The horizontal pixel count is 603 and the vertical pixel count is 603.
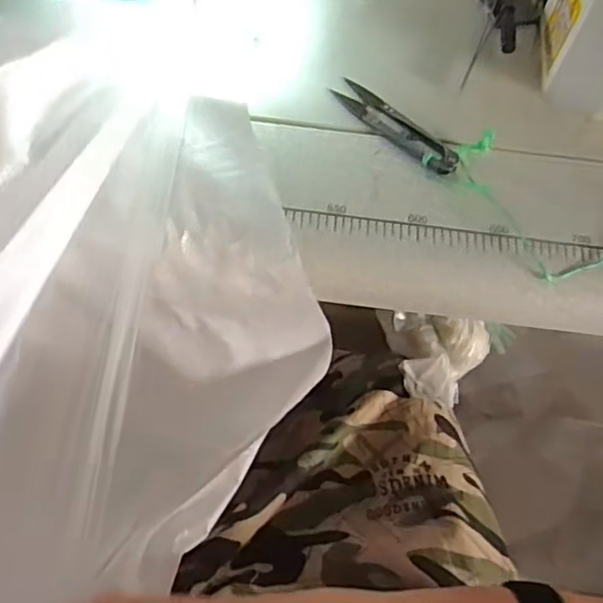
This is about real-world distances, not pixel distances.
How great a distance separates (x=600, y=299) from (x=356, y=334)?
364mm

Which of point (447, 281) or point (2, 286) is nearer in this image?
point (2, 286)

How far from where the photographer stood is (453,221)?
381mm

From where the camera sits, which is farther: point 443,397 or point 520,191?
point 443,397

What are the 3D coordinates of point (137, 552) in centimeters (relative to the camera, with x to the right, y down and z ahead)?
(-10.5, 16.0, 40.2)

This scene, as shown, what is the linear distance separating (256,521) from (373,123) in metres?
0.290

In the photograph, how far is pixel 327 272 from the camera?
1.232ft

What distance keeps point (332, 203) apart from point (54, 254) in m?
0.162

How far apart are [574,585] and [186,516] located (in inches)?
20.62

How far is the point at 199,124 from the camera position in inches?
15.27

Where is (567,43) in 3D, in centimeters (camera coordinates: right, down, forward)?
(16.7, -16.2, 39.6)

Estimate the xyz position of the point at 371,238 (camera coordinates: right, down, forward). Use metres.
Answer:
(0.042, -0.038, 0.375)

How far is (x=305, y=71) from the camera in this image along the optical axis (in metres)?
0.425

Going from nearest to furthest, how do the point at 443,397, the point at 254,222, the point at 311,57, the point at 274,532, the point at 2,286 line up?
the point at 2,286 → the point at 254,222 → the point at 311,57 → the point at 274,532 → the point at 443,397

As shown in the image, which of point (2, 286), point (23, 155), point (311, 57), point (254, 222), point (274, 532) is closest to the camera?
point (2, 286)

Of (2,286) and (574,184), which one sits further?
(574,184)

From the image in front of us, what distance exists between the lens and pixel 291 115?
40.6cm

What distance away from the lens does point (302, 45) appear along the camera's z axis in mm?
436

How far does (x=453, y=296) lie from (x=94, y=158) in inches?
8.65

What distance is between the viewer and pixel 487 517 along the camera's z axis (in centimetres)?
48.5

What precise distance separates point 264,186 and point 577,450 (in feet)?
1.847

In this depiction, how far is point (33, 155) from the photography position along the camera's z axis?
0.337 meters

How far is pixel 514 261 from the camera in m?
0.372
